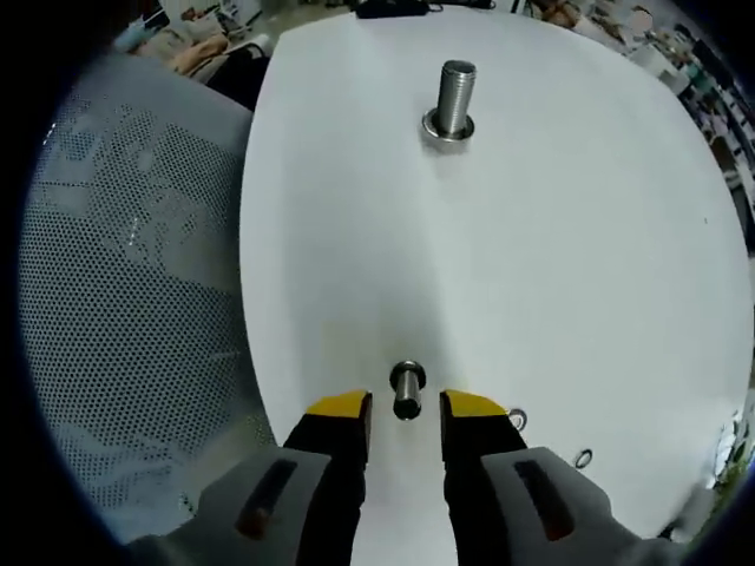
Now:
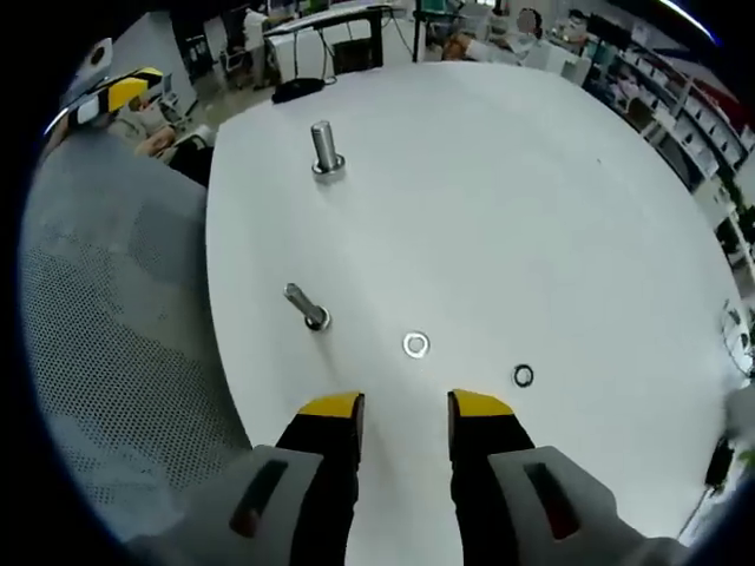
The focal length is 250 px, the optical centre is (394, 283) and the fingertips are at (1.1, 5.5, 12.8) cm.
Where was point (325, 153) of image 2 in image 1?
[450, 108]
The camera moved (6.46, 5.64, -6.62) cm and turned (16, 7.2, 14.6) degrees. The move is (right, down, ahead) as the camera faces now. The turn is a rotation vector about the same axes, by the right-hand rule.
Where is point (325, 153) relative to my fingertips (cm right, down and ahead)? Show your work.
Same point in image 1: (450, 108)
Lens distortion: too large to triangulate
Estimated depth: about 22.0 cm
Right of the camera: about -7.0 cm
Down from the camera: about -13.0 cm
Offset = (right, down, depth) - fingertips = (-7.0, -13.0, 22.0) - (1.1, 5.5, 12.8) = (-8.1, -18.5, 9.2) cm
Between the fingers? no
